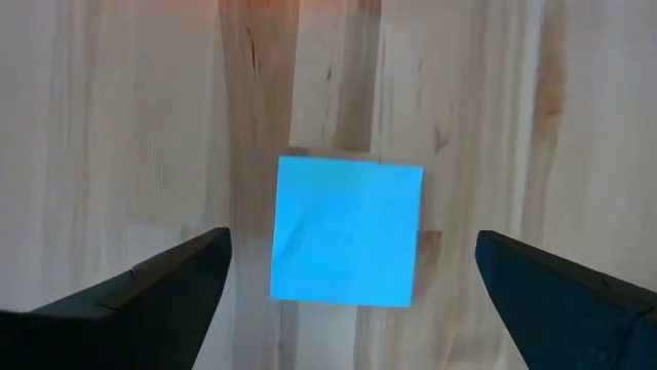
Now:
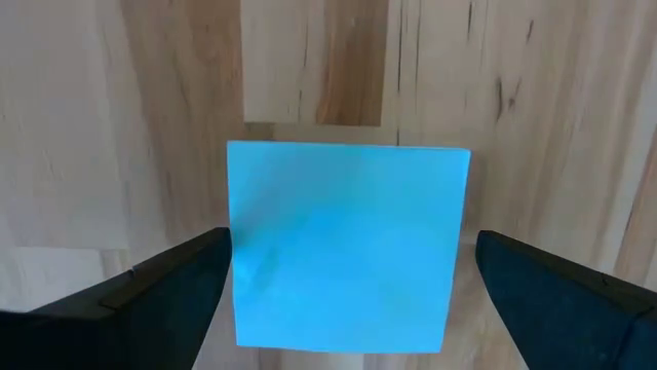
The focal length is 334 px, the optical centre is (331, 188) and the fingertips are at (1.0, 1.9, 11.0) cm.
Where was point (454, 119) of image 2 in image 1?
[412, 151]
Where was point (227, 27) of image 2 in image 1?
[285, 89]
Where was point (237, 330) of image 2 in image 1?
[271, 284]
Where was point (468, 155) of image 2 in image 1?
[422, 170]
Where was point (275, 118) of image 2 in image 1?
[308, 145]
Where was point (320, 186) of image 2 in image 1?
[334, 184]
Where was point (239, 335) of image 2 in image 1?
[272, 289]
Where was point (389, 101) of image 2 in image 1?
[375, 137]
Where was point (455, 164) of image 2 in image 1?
[413, 176]
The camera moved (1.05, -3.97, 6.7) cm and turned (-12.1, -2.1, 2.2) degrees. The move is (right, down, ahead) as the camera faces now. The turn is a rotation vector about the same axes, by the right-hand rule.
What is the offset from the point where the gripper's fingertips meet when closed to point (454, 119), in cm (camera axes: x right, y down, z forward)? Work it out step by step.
Match in image 1: (412, 151)
Lens distortion: small
With the camera's turn undone = (412, 151) rotated by (12.1, 2.1, -2.2) degrees = (426, 72)
Parallax in y = 72 - 119 = -47 px
Pixels from centre = 72 - 188 = -116 px
Depth = (focal length · move down - pixels from centre · move ahead) / parallax = (334 · (-3.97) - (-116) · 6.7) / (-47) = (-1325.98 - (-777.2)) / (-47) = -548.78 / (-47) = 11.7 cm
Right of the camera = (x - centre x) · depth / focal length = (454 - 331) · 11.7 / 334 = 4.3 cm
Down from the camera = (y - centre y) · depth / focal length = (119 - 188) · 11.7 / 334 = -2.4 cm
From the fingertips = (right, down, depth) - fingertips = (4.3, -2.4, 11.7) - (1.0, 1.9, 11.0) = (3.3, -4.3, 0.7) cm
Between the fingers? no
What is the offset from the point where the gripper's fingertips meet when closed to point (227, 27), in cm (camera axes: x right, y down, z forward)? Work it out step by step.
Match in image 1: (285, 89)
Lens distortion: small
With the camera's turn undone = (285, 89) rotated by (12.1, 2.1, -2.2) degrees = (288, 8)
Parallax in x = 288 - 227 = 61 px
Pixels from centre = 288 - 331 = -43 px
Depth = (focal length · move right - pixels from centre · move ahead) / parallax = (334 · 1.05 - (-43) · 6.7) / 61 = (350.7 - (-288.1)) / 61 = 638.8 / 61 = 10.5 cm
Right of the camera = (x - centre x) · depth / focal length = (227 - 331) · 10.5 / 334 = -3.3 cm
Down from the camera = (y - centre y) · depth / focal length = (27 - 188) · 10.5 / 334 = -5.1 cm
From the fingertips = (right, down, depth) - fingertips = (-3.3, -5.1, 10.5) - (1.0, 1.9, 11.0) = (-4.3, -7.0, -0.5) cm
Between the fingers? no
